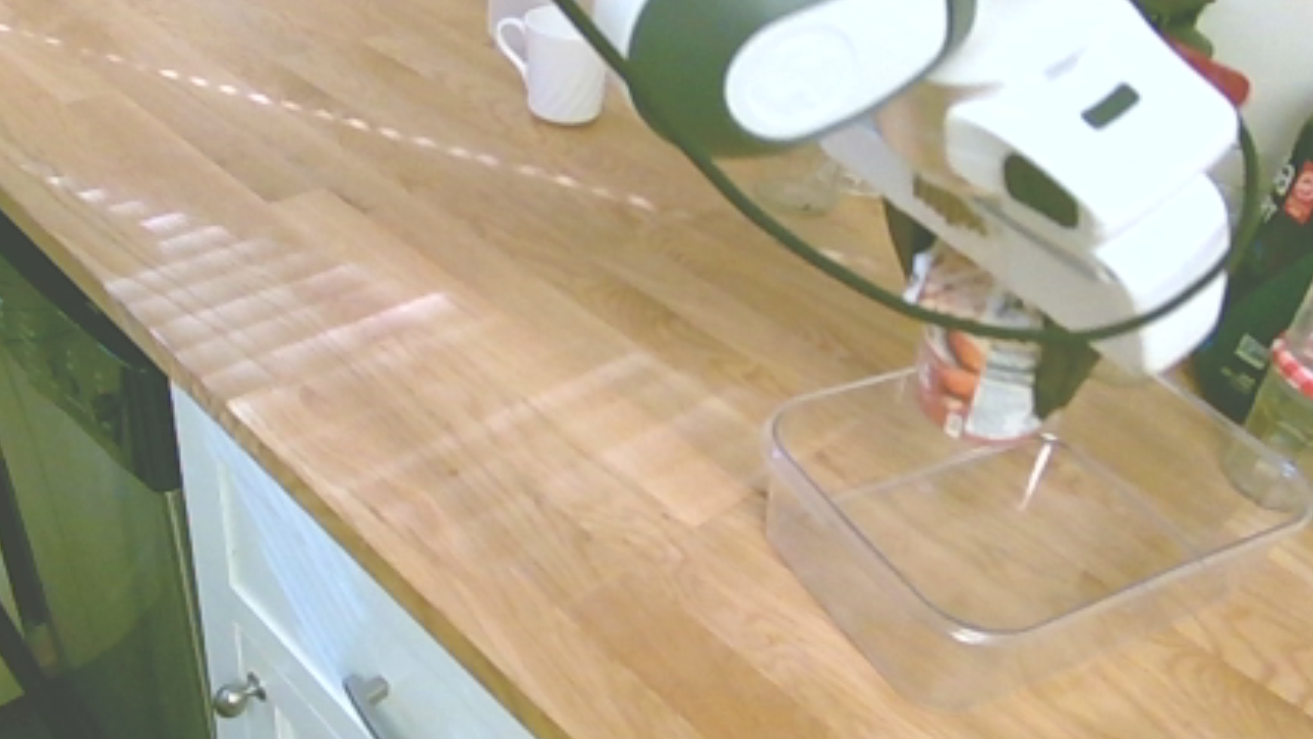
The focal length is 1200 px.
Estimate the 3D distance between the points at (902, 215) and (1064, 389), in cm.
10.8
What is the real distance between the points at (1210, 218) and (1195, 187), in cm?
1.2
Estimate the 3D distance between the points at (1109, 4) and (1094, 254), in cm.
9.0
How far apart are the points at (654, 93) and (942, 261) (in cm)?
27.0
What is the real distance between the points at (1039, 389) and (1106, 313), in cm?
10.3
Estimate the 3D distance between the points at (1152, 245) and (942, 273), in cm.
18.0
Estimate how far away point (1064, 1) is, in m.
0.39
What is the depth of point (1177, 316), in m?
0.43
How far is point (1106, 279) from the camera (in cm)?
43.8
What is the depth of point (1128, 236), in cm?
40.8
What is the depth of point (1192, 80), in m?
0.40
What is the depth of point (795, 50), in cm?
34.6
